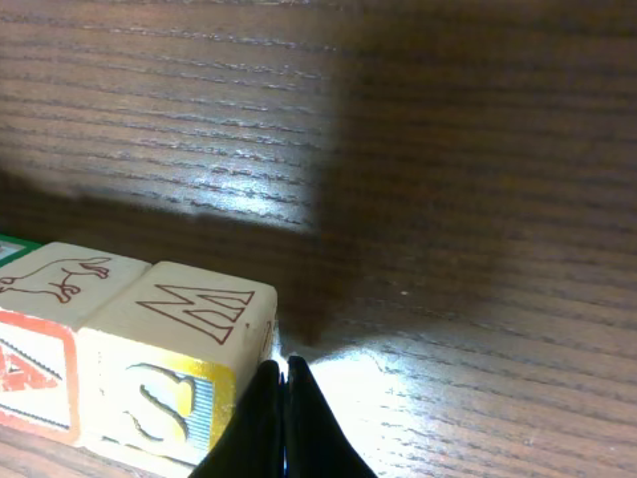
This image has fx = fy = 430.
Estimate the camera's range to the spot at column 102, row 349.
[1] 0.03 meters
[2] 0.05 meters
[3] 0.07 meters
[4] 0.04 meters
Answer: 3
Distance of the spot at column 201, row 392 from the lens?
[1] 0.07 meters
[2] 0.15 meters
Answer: 1
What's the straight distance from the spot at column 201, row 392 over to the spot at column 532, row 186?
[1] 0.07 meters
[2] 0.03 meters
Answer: 1
